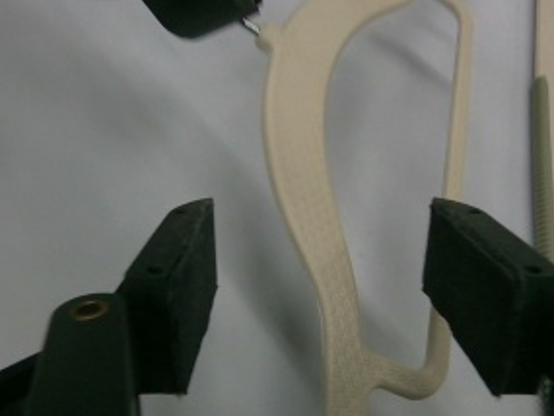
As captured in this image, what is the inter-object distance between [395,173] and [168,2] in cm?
10.0

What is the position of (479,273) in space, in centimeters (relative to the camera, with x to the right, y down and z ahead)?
(3.7, 1.2, 7.6)

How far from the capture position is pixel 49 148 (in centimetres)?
15.8

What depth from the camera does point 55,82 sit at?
174mm

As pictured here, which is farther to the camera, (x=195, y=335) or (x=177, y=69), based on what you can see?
(x=177, y=69)

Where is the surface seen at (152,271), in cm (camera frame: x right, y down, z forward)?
(-2.0, 1.0, 7.0)

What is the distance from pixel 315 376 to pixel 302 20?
0.328 feet

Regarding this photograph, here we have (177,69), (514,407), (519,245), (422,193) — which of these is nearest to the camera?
(519,245)

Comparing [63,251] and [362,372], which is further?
[63,251]

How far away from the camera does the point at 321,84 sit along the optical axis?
4.02 inches

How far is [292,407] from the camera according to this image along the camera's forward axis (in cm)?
12.1

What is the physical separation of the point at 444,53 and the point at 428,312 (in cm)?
12.7

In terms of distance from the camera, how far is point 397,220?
152 mm

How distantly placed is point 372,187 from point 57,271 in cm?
11.2

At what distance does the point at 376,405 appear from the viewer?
12.2cm

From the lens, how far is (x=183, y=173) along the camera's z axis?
15.7 centimetres

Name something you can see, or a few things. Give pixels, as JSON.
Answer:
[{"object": "hanger", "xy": [311, 212]}]

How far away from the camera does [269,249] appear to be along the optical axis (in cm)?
14.4
